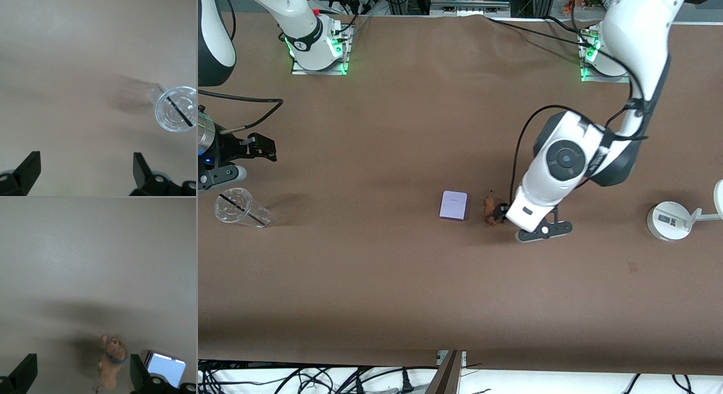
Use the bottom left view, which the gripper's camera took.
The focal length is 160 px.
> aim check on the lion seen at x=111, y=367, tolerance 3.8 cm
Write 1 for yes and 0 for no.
0
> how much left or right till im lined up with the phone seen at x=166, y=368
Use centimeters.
14.7 cm to the right
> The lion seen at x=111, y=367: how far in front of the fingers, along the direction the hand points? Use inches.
~3.0 in
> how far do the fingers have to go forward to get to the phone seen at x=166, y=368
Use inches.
~4.9 in
